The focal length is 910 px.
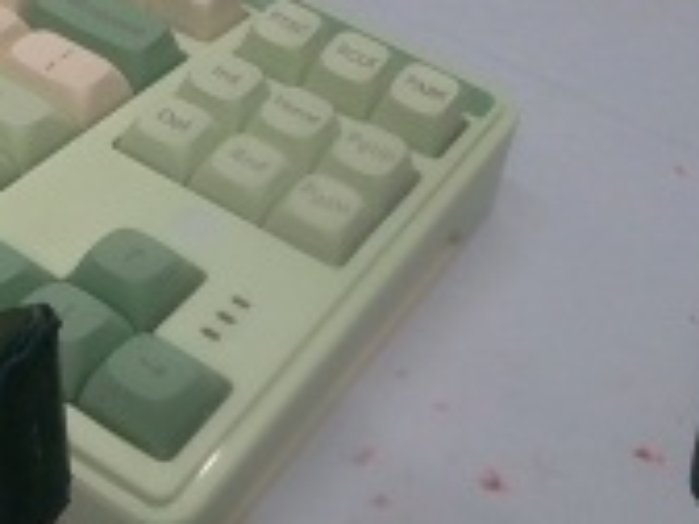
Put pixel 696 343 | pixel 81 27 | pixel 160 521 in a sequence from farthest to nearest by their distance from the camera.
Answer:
pixel 696 343
pixel 81 27
pixel 160 521

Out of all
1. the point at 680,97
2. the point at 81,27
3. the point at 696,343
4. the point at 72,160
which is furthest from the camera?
the point at 680,97

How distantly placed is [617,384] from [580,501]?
3.9 centimetres

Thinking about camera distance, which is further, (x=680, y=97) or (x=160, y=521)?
(x=680, y=97)

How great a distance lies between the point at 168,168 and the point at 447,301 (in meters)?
0.076

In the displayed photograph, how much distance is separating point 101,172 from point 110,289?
3.7 centimetres

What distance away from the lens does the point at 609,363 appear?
0.733ft

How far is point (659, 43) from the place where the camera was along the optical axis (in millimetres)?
367

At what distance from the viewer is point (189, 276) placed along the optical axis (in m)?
0.172

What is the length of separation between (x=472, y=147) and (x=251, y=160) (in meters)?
0.059

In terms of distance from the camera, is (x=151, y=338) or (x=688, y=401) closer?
(x=151, y=338)

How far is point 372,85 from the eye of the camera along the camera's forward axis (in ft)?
0.717

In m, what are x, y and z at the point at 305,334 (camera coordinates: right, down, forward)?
(-0.008, 0.014, 0.172)

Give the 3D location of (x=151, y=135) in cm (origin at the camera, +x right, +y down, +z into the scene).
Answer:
(-4.2, -2.7, 19.4)

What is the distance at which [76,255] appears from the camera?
17.3 centimetres

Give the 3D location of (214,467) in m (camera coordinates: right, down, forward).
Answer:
(-0.023, 0.034, 0.148)

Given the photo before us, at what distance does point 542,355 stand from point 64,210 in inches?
4.56

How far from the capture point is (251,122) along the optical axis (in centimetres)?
20.5

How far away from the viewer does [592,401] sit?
0.213 meters

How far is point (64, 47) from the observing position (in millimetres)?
207

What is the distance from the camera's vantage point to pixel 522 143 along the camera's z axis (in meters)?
0.288

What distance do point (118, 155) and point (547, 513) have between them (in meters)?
0.118

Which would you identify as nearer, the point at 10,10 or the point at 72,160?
the point at 72,160
